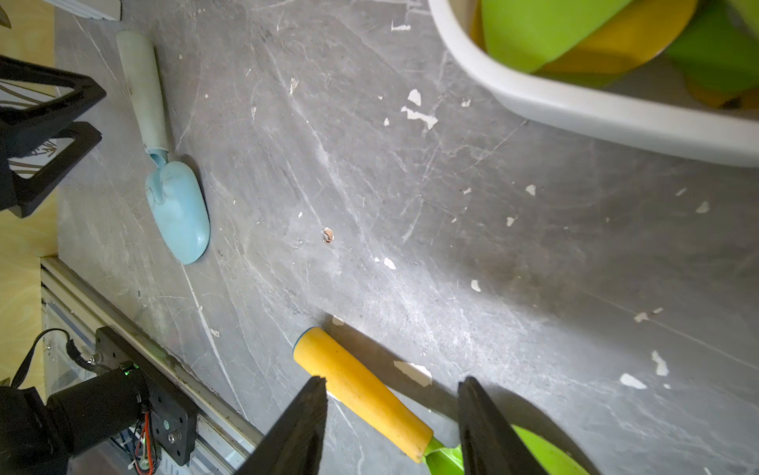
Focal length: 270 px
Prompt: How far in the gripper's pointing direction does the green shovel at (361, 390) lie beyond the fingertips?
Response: The green shovel at (361, 390) lies ahead of the gripper tips, along the gripper axis, by 4.3 centimeters.

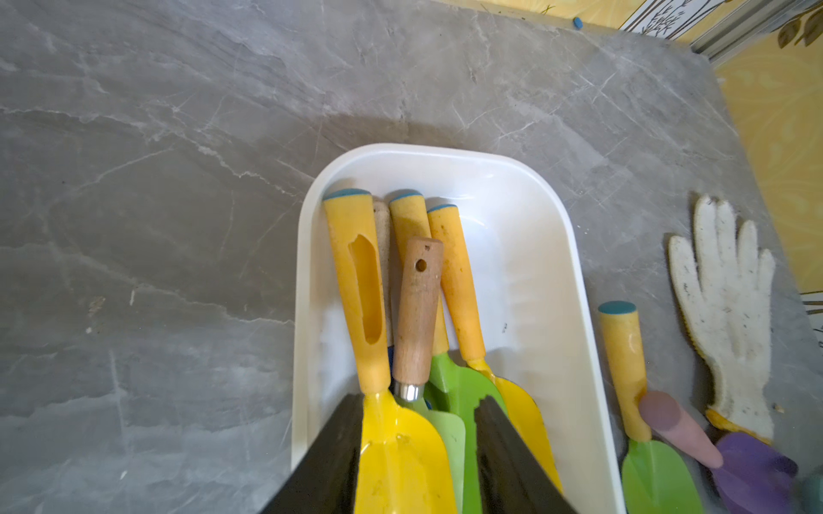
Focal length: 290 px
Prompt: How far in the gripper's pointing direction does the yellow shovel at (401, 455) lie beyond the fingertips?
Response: The yellow shovel at (401, 455) lies ahead of the gripper tips, along the gripper axis, by 3.3 centimeters.

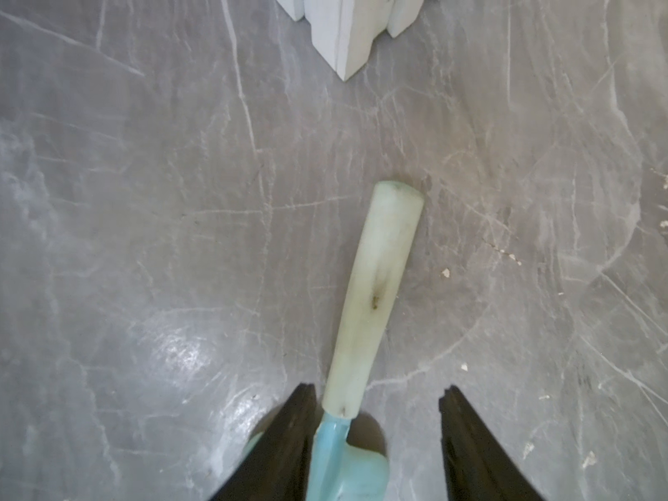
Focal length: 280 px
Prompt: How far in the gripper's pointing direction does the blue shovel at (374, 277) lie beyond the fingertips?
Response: The blue shovel at (374, 277) lies ahead of the gripper tips, along the gripper axis, by 4.2 centimeters.

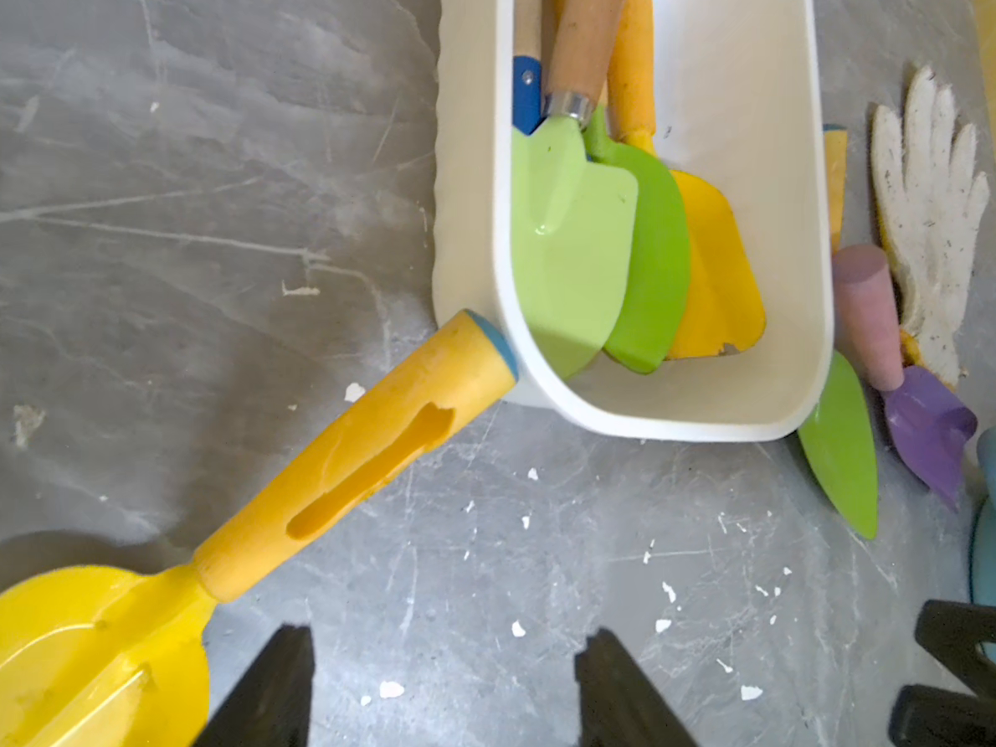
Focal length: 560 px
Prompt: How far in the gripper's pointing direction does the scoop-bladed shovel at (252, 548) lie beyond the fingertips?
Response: The scoop-bladed shovel at (252, 548) lies ahead of the gripper tips, along the gripper axis, by 4.9 centimeters.

